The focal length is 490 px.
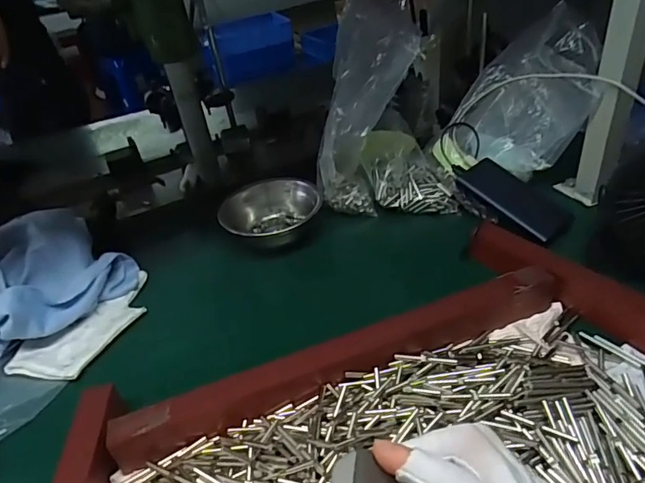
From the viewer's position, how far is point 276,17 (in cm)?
250.5

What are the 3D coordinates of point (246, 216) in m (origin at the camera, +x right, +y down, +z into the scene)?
(-0.097, -0.033, 0.629)

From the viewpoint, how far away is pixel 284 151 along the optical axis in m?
0.815

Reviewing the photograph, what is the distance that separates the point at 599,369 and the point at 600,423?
5.1cm

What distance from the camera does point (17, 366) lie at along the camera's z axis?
0.497 meters

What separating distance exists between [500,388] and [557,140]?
0.347m

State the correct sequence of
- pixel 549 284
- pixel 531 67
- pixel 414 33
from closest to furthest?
pixel 549 284
pixel 414 33
pixel 531 67

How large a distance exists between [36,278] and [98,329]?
96mm

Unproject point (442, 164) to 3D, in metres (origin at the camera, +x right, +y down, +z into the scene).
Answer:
(0.154, -0.099, 0.626)

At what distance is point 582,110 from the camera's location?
559 mm

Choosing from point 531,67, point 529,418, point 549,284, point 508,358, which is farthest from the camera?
point 531,67

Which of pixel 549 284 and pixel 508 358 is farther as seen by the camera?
pixel 549 284

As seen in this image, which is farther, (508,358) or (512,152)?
(512,152)

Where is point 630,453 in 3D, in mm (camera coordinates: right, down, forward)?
(211, 145, 334)

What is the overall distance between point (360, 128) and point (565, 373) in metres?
0.342

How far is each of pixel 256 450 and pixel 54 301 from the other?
292 millimetres

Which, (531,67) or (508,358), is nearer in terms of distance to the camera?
(508,358)

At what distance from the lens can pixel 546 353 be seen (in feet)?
1.350

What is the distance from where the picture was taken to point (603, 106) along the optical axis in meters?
0.529

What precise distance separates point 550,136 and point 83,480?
23.47 inches

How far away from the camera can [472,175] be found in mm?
601

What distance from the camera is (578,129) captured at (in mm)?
570

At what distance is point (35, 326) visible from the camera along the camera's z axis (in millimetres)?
502
